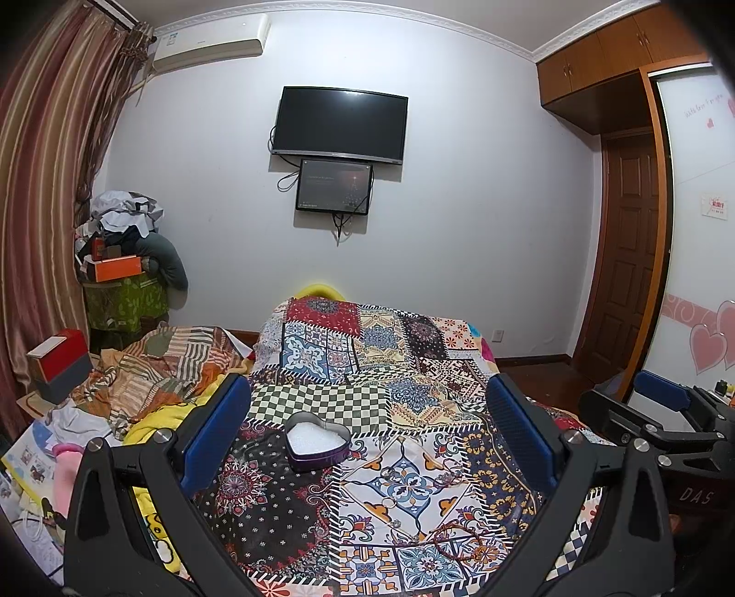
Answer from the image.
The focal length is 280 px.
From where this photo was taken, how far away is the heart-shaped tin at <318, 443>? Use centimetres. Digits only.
36.6
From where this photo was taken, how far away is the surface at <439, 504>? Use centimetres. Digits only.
28.8
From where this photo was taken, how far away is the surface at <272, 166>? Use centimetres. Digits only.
142.2
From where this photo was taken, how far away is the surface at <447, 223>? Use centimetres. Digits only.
162.7
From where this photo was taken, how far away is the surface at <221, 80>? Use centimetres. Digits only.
121.0
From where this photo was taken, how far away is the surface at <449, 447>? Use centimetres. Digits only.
39.6
